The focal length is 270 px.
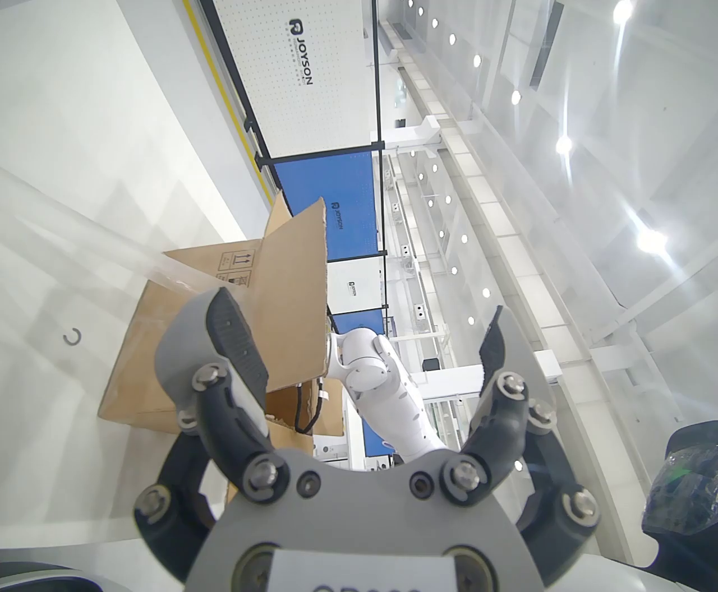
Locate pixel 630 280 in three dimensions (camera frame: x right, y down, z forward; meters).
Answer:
(3.480, -0.203, 3.334)

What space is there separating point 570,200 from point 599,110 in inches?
49.30

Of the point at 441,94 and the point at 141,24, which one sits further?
the point at 441,94

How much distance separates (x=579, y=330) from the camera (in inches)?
164.93

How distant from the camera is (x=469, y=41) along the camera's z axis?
531.3 centimetres

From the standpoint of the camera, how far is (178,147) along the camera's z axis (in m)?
0.454

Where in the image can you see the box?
(280, 269)

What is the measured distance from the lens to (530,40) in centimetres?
391.7

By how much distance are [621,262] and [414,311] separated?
13.581 ft

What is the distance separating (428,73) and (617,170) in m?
6.125

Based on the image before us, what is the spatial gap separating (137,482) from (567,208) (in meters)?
5.365

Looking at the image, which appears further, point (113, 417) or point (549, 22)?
point (549, 22)

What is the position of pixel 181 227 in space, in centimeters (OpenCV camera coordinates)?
(-31.6, -11.8, 44.6)

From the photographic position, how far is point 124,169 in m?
0.341

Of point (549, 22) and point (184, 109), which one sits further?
point (549, 22)

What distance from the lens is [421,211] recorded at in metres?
7.419

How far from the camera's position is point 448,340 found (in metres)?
6.539

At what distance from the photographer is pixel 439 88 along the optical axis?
22.100 feet
